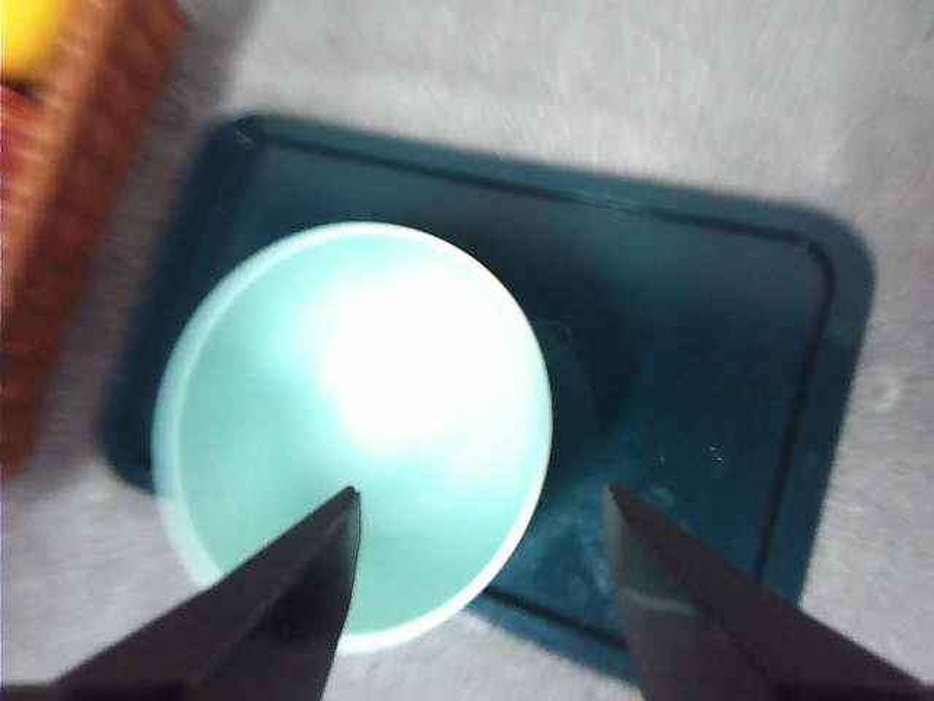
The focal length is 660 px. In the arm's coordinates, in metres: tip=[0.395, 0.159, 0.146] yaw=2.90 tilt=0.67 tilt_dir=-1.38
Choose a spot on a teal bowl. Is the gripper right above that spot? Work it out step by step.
Teal bowl: at (361, 357)
Going straight down, the gripper lands at: (579, 507)
Gap right in the picture ≈ -0.080 m
Gap up in the picture ≈ 0.053 m
Picture right, in the arm's axes = (cos(yaw), sin(yaw)) = (cos(2.90), sin(2.90)) = (-0.971, 0.239)
Picture up, in the arm's axes = (-sin(yaw), cos(yaw)) = (-0.239, -0.971)
Move = gap right × picture right + gap up × picture up = -0.080 × (-0.971, 0.239) + 0.053 × (-0.239, -0.971) = (0.065, -0.071) m
Goal = tip + move = (0.395, 0.159) + (0.065, -0.071) = (0.460, 0.088) m
Length of the move = √(0.065² + (-0.071)²) = 0.096 m
Lined up (within 0.02 m)? 0.096 ≥ 0.02, so no
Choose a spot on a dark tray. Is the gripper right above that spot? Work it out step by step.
Dark tray: at (698, 317)
Going straight down, the gripper lands at: (579, 507)
Gap right in the picture ≈ 0.042 m
Gap up in the picture ≈ 0.063 m
Picture right, in the arm's axes = (cos(yaw), sin(yaw)) = (cos(2.90), sin(2.90)) = (-0.971, 0.239)
Picture up, in the arm's axes = (-sin(yaw), cos(yaw)) = (-0.239, -0.971)
Move = gap right × picture right + gap up × picture up = 0.042 × (-0.971, 0.239) + 0.063 × (-0.239, -0.971) = (-0.056, -0.051) m
Goal = tip + move = (0.395, 0.159) + (-0.056, -0.051) = (0.339, 0.108) m
Length of the move = √((-0.056)² + (-0.051)²) = 0.076 m
Lined up (within 0.02 m)? 0.076 ≥ 0.02, so no
